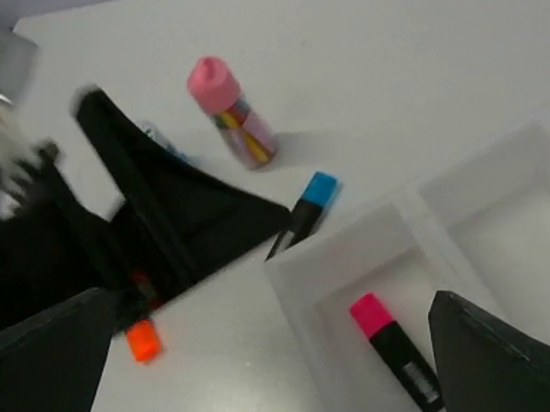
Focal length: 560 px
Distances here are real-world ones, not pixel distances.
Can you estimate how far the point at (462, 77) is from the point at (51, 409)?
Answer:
51.7cm
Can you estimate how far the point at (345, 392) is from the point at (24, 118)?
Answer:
63.9cm
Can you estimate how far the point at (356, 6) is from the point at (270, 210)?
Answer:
44.9cm
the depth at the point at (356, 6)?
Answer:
65.7cm
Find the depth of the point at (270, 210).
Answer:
28.7cm
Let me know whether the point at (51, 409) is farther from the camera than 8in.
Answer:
nope
